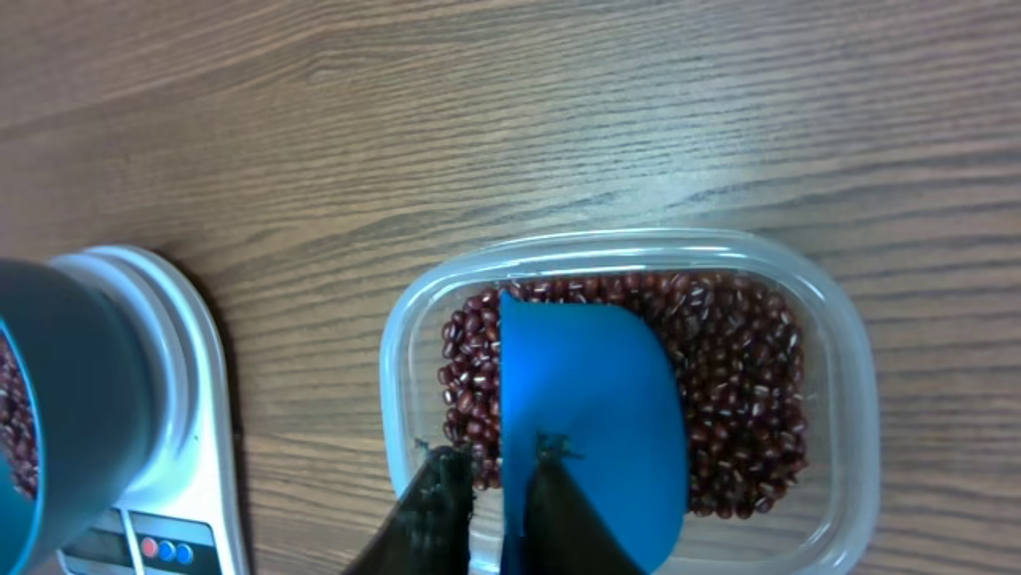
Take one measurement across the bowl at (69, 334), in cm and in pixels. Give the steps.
Actual span: about 11.9 cm
Edges: (77, 283), (77, 534)
Span in the image = 534 - 283 = 251 px
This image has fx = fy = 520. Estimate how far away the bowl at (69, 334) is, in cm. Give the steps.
Depth = focal length * actual span / span in the image = 520 * 11.9 / 251 = 24.7 cm
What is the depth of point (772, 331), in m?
0.175
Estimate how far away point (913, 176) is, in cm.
19.7
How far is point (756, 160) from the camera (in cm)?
21.4
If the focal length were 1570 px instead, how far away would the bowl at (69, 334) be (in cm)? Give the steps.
Depth = focal length * actual span / span in the image = 1570 * 11.9 / 251 = 74.4 cm
